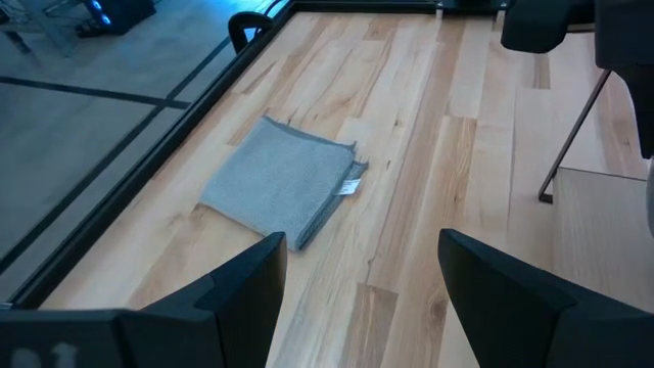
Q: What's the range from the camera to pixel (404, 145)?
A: about 0.435 metres
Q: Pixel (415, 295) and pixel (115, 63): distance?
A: about 3.265 metres
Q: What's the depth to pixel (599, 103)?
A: about 0.433 metres
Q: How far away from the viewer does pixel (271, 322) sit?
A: about 0.089 metres
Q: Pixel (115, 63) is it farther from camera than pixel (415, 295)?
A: yes
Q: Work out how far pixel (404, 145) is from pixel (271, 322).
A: about 0.375 metres
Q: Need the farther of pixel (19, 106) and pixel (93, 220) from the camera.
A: pixel (19, 106)
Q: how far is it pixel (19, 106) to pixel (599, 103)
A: about 3.437 metres
